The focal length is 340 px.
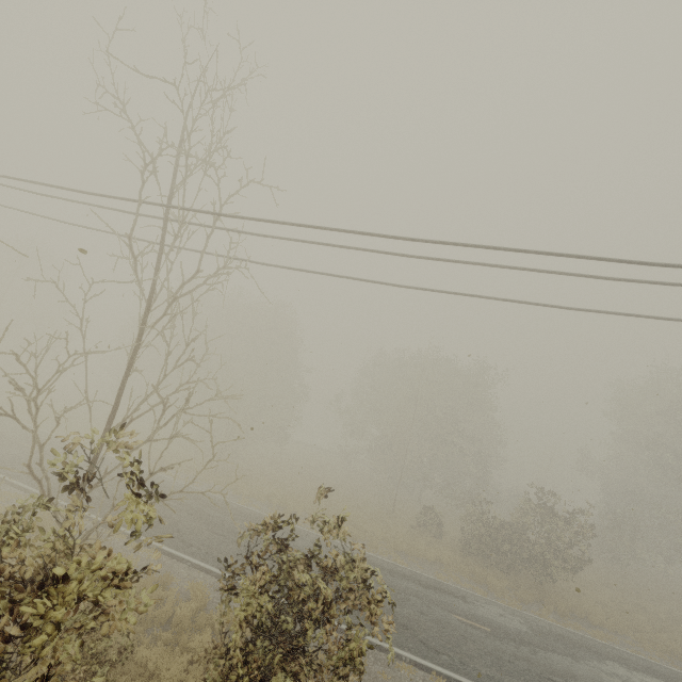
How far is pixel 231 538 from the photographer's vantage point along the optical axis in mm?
15469

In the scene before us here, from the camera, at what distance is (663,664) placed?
15250mm

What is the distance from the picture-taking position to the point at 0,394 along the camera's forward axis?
3048cm

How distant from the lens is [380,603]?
5148 mm

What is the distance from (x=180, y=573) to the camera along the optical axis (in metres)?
12.3

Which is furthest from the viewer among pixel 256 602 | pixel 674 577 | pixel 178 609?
pixel 674 577

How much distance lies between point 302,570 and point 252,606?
872 millimetres

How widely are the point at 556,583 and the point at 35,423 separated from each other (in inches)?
1120

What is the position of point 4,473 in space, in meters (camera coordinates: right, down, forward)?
(-15.70, 6.19, 15.92)

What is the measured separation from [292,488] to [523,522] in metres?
16.1

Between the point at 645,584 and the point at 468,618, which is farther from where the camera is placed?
the point at 645,584

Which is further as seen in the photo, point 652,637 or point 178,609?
point 652,637

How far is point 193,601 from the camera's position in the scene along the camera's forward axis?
1053 cm

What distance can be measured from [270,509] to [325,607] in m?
17.4

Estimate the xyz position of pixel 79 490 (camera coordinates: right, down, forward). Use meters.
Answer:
(-3.13, 1.79, 4.09)

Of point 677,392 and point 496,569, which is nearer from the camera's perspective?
point 496,569

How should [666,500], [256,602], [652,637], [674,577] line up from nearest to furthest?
1. [256,602]
2. [652,637]
3. [666,500]
4. [674,577]
